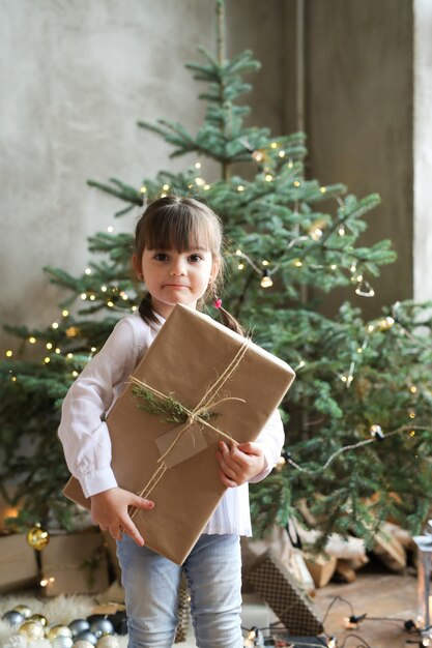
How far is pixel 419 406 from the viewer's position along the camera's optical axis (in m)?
2.37

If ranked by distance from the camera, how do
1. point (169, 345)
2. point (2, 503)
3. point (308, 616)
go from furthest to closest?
point (2, 503) > point (308, 616) > point (169, 345)

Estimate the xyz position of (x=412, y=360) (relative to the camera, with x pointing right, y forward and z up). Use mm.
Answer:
(715, 2535, -134)

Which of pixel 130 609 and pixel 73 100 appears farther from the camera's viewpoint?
pixel 73 100

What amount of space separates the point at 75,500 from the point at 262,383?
1.34ft

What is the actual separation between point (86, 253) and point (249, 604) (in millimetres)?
1655

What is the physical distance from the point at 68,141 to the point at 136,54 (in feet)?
1.77

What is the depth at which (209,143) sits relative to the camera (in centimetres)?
259

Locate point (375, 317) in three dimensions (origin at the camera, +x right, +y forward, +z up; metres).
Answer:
(0.71, 3.12, 0.03)

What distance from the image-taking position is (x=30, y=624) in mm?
1991

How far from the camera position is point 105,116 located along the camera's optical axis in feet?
10.3

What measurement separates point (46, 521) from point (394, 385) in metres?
1.35

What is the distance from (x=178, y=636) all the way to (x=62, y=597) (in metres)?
0.54

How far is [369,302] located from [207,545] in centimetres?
202

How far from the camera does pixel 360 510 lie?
2156 millimetres

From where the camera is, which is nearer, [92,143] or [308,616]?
[308,616]

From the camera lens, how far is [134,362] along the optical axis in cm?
131

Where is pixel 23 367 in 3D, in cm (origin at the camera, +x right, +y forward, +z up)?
(-69, 249, -16)

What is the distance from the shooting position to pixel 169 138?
2.58 metres

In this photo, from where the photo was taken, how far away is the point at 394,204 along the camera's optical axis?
2.96 meters

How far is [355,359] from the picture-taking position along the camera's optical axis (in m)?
2.37

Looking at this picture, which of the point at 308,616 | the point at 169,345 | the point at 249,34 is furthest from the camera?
the point at 249,34

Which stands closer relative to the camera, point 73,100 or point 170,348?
point 170,348
